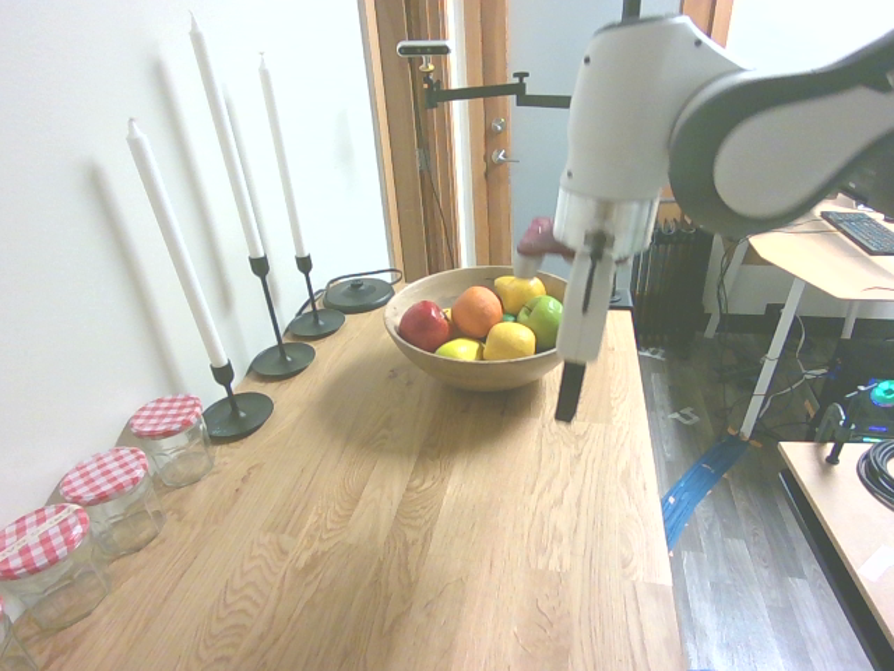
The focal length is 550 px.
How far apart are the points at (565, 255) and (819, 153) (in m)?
0.214
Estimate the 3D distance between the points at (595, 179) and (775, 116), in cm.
14.1
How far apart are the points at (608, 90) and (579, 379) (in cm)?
24.4
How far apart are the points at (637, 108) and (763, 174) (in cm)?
11.6
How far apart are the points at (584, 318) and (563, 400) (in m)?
0.122
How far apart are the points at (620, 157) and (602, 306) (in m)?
0.116
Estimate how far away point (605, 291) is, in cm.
42.6
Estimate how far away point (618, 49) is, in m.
0.396
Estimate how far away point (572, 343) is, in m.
0.444
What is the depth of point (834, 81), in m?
0.311
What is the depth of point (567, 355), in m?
0.450
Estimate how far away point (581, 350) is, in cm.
44.4
